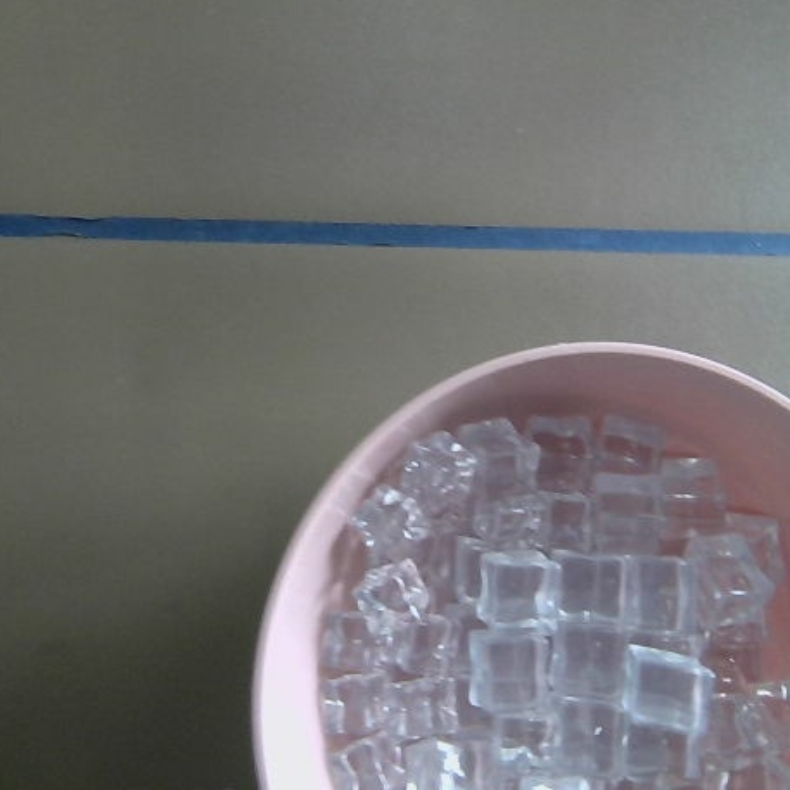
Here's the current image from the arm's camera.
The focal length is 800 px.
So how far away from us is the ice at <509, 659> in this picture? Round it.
It's roughly 27 centimetres from the lens.
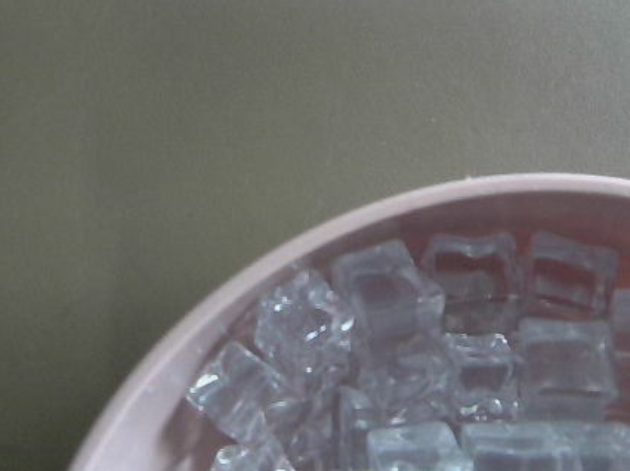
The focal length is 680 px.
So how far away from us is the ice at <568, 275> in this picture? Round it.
It's roughly 18 centimetres from the lens.
